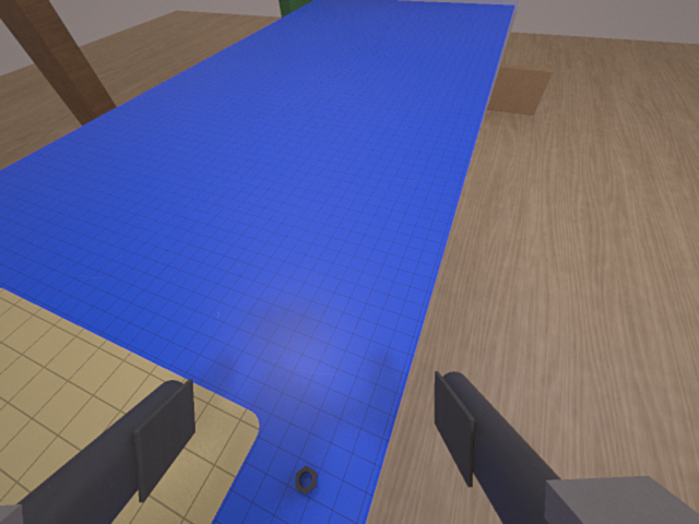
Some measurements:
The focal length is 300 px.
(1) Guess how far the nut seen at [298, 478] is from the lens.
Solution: Close to 18.7 cm.
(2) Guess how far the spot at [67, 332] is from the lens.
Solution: Close to 26.4 cm.
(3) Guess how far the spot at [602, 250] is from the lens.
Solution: Close to 135.2 cm.
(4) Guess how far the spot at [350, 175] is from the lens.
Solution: Close to 39.1 cm.
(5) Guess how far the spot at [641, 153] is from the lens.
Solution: Close to 179.4 cm.
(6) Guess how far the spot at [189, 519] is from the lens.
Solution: Close to 18.2 cm.
